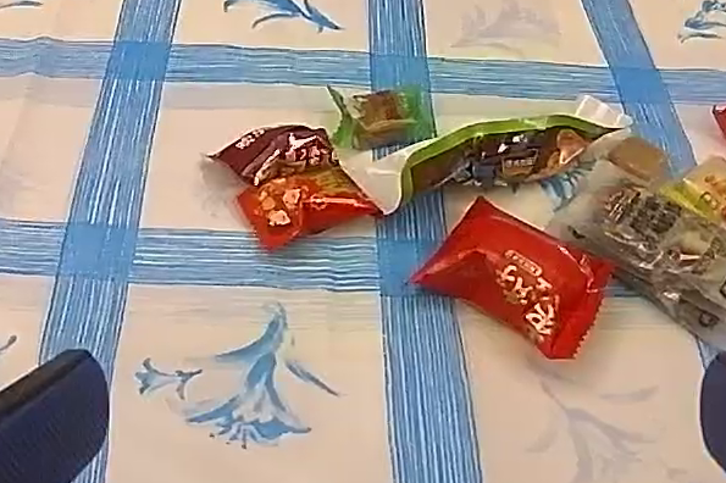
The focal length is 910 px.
Ignoring the half of the frame that the long green wrapper is missing from, which half remains to look at, right or left? -> Right.
Taking image rows numbered from the bottom, is the row of the red packet @ column 513, row 277 minus the row of the long green wrapper negative or positive? -> Negative.
